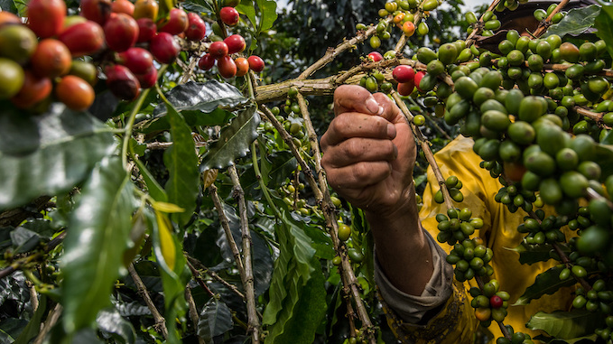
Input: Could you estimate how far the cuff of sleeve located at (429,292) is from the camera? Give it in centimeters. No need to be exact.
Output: 65 cm, roughly.
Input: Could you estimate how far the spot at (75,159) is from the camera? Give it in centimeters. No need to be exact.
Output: 25 cm, roughly.
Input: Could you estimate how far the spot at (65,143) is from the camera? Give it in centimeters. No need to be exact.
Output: 26 cm, roughly.
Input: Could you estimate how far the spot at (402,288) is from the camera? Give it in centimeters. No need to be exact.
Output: 66 cm, roughly.
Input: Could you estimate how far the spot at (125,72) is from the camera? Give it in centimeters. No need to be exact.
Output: 28 cm, roughly.
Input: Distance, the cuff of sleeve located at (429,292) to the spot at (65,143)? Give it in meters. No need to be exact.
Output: roughly 0.51 m
